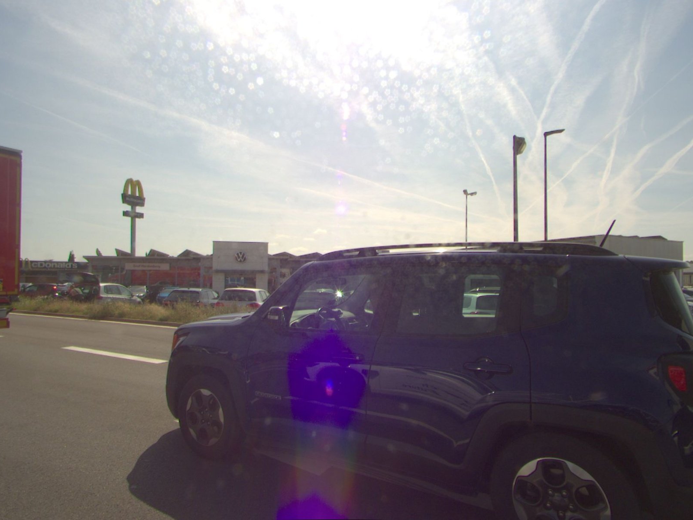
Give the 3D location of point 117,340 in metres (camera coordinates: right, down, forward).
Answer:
(-5.25, 1.77, 9.52)

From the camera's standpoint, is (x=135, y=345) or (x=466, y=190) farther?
(x=466, y=190)

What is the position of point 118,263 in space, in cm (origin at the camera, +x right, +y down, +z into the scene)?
(-1951, 30, 3570)

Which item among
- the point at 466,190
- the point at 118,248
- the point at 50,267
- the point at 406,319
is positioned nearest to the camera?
the point at 406,319

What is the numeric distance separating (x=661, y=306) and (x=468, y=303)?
92cm

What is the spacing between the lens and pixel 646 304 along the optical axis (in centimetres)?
213

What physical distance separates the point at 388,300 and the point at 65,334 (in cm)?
1067

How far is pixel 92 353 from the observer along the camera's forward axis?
7.91 meters

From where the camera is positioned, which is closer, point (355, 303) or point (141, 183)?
point (355, 303)

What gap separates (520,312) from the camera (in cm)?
238

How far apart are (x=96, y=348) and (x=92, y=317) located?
260 inches

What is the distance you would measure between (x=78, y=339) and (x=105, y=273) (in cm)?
3323

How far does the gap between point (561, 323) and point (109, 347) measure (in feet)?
29.4

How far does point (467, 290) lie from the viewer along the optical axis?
2.39m

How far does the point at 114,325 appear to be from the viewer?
483 inches

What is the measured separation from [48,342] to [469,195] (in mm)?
36154

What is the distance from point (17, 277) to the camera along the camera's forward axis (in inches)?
338

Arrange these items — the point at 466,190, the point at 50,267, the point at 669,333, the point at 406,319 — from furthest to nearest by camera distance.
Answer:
the point at 50,267, the point at 466,190, the point at 406,319, the point at 669,333

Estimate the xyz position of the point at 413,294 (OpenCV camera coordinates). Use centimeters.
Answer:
(45, 22, 284)

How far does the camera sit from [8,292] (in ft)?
27.6

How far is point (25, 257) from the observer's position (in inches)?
345

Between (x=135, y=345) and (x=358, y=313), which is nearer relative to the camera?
(x=358, y=313)

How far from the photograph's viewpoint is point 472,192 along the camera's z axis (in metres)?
39.4
